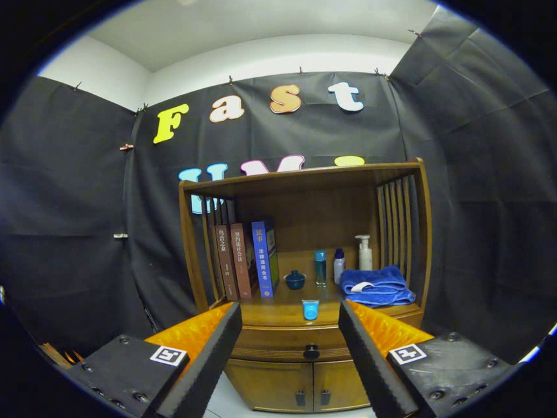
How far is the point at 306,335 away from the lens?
1.281ft

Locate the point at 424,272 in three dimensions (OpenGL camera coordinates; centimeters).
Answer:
(31.9, -15.5, -36.1)

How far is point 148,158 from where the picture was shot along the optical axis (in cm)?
126.9

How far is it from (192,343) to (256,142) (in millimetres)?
1195

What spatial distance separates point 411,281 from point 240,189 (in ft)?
1.798

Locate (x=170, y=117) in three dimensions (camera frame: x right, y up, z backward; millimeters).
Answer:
(-806, 785, -1277)

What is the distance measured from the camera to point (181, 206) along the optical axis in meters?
0.461

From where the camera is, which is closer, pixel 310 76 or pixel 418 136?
pixel 418 136

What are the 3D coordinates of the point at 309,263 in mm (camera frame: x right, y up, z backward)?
(115, -234, -759)

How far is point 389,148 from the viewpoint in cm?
102.6

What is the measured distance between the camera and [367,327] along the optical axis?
3.68 inches

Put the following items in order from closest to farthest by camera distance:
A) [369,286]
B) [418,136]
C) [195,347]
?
[195,347] → [369,286] → [418,136]

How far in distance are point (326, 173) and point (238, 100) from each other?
1138 millimetres

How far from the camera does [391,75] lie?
103.3 cm

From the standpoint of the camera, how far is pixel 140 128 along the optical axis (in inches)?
52.00

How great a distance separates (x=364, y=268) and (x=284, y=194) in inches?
16.37

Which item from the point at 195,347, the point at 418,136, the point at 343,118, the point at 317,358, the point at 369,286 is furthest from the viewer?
the point at 343,118

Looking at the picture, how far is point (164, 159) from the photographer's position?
124.8cm

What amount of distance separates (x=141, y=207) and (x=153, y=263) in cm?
44.2

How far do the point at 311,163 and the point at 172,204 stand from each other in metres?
0.878

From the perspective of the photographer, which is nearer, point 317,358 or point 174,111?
point 317,358

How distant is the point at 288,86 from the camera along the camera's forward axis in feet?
3.831

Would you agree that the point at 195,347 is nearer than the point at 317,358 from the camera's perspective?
Yes
